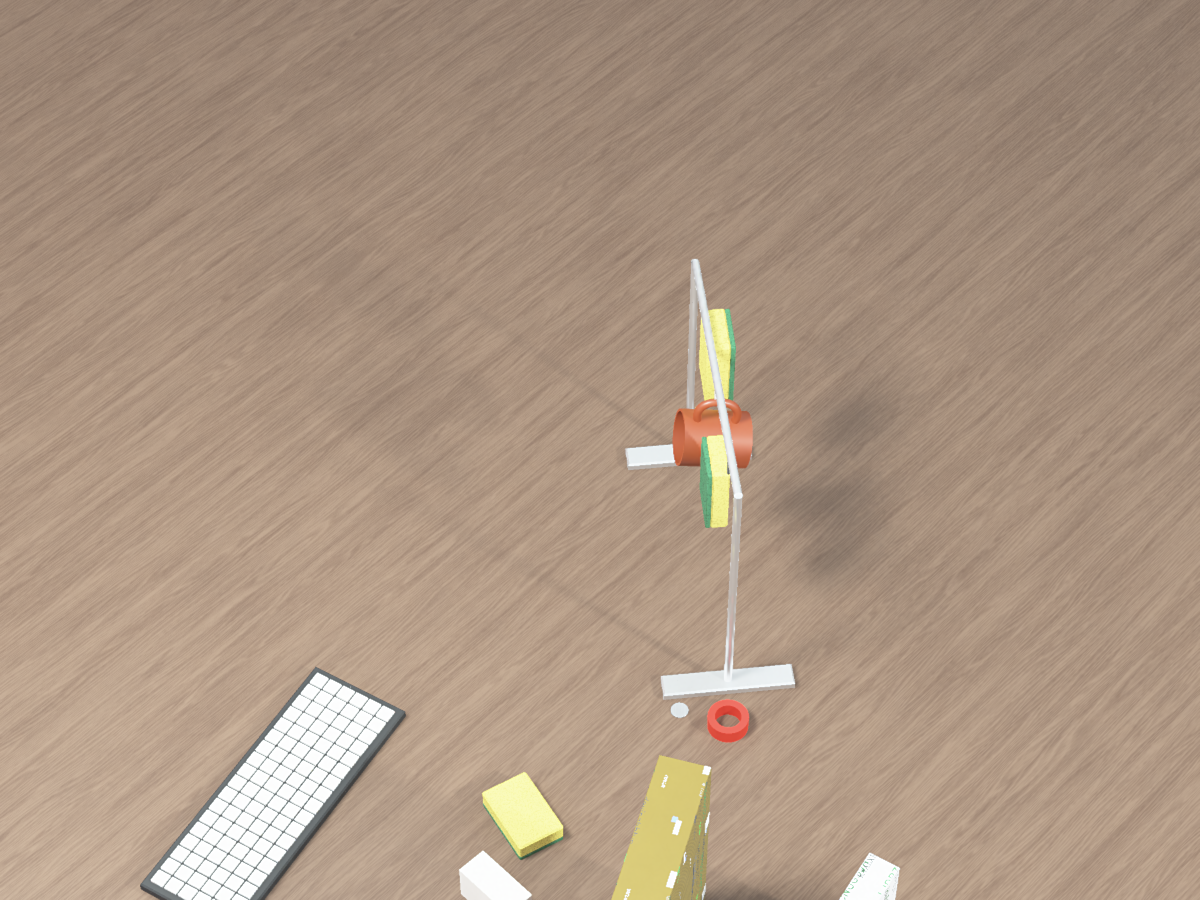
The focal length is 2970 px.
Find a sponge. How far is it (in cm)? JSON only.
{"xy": [522, 816], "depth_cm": 344.4}
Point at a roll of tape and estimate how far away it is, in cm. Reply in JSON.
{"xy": [727, 710], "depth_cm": 356.2}
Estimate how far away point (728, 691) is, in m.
3.582
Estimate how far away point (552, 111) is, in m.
4.242
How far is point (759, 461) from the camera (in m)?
3.823
